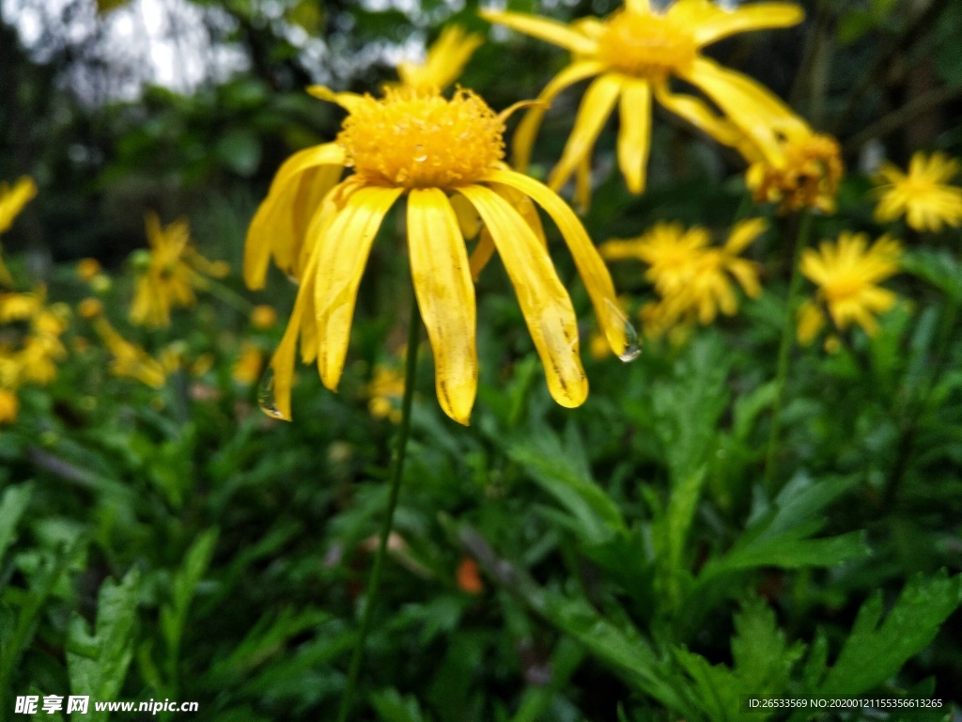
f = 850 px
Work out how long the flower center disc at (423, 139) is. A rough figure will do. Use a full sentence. At full length, the flower center disc at (423, 139) measures close to 21 millimetres.
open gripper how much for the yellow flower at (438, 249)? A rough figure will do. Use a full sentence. The real-world width of the yellow flower at (438, 249) is close to 46 millimetres.
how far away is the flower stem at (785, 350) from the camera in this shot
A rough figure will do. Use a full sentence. The depth of the flower stem at (785, 350) is 128 millimetres.
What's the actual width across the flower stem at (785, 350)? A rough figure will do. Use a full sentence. A gripper closing on the flower stem at (785, 350) needs an opening of about 2 millimetres.
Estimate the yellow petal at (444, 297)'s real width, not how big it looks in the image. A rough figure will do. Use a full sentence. Side to side, the width of the yellow petal at (444, 297) is about 6 millimetres.
